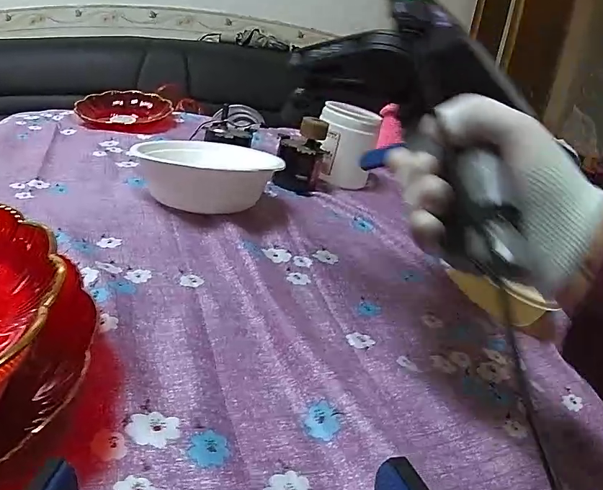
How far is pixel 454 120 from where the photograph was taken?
228 millimetres

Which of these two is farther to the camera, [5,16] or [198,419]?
[5,16]

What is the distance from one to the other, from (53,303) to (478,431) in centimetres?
26.9

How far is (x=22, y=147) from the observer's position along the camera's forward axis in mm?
513

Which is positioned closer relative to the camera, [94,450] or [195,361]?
[94,450]

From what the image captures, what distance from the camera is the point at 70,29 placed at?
1.471 meters

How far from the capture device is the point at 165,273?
33.1 centimetres

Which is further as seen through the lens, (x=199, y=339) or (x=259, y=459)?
(x=199, y=339)

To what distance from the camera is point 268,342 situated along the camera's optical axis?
288 millimetres

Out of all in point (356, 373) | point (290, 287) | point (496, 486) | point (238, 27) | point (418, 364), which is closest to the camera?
point (496, 486)

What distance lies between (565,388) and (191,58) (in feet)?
5.043

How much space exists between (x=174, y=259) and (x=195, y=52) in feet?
4.577

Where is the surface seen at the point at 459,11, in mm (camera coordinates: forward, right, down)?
(1844, 794, -1156)

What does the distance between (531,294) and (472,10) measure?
79.38 inches

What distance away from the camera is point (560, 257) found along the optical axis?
19.8cm

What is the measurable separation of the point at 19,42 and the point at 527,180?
175.5cm

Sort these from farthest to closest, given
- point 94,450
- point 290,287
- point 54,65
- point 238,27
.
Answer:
point 238,27
point 54,65
point 290,287
point 94,450

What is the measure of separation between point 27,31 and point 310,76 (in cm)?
174.9

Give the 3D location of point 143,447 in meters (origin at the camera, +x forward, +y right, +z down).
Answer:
(0.186, -0.075, 0.096)

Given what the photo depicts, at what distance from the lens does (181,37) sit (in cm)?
162.9

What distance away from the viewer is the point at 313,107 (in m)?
0.322

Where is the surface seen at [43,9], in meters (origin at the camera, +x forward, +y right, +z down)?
(1.390, -0.952, -1.026)

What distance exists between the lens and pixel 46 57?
4.315 ft
